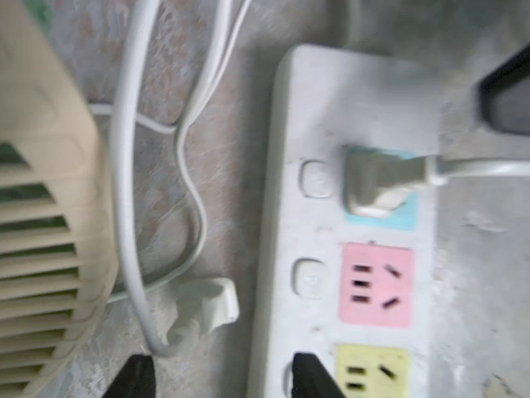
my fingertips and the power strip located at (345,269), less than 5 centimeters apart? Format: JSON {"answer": false}
